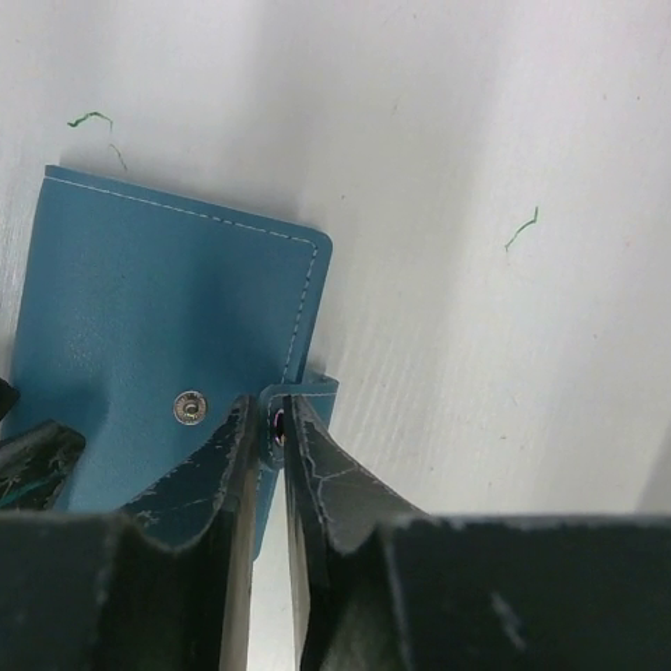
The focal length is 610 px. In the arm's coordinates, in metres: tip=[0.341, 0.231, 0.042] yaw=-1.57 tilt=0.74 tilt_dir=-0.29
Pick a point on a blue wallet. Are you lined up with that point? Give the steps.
Blue wallet: pixel (172, 287)
Spot straight below the gripper: (241, 373)
Error right in the image ≈ -0.021 m
Error up in the image ≈ 0.028 m
Image right, in the arm's axes = (cos(yaw), sin(yaw)) = (cos(-1.57), sin(-1.57)) = (0.001, -1.000)
Image up, in the arm's axes = (-sin(yaw), cos(yaw)) = (1.000, 0.001)
Move = error right · image right + error up · image up = -0.021 · (0.001, -1.000) + 0.028 · (1.000, 0.001) = (0.028, 0.021) m
Target = tip + move = (0.341, 0.231) + (0.028, 0.021) = (0.369, 0.252) m
Length of the move = √(0.028² + 0.021²) = 0.035 m
Lined up (within 0.02 m)? 0.035 ≥ 0.02, so no
